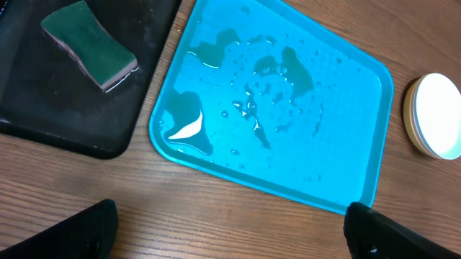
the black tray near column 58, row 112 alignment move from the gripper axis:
left: 20.5 cm, then down: 3.0 cm
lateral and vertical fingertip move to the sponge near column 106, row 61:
left: 14.7 cm, then up: 2.5 cm
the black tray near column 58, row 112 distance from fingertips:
27.7 cm
